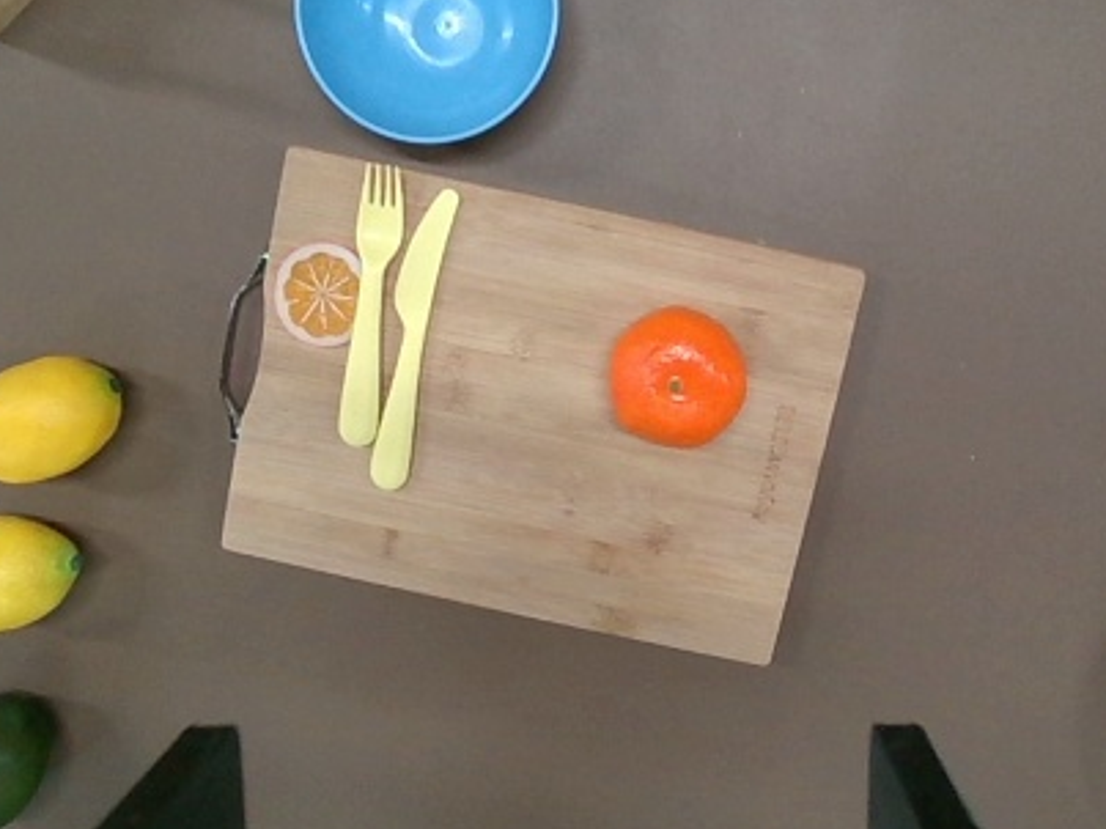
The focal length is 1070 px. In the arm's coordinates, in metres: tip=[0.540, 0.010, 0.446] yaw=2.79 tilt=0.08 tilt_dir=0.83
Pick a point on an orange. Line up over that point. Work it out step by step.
Orange: at (676, 360)
Spot straight below the gripper: (630, 342)
Gap right in the picture ~ 0.024 m
Gap up in the picture ~ -0.008 m
Picture right, in the arm's axes = (cos(yaw), sin(yaw)) = (cos(2.79), sin(2.79)) = (-0.939, 0.344)
Picture up, in the arm's axes = (-sin(yaw), cos(yaw)) = (-0.344, -0.939)
Move = gap right * picture right + gap up * picture up = 0.024 * (-0.939, 0.344) + (-0.008) * (-0.344, -0.939) = (-0.020, 0.016) m
Target = tip + move = (0.540, 0.010) + (-0.020, 0.016) = (0.520, 0.026) m
Length of the move = sqrt((-0.020)**2 + 0.016**2) = 0.026 m
Lined up to begin with (within 0.02 m)? 0.026 >= 0.02, so no
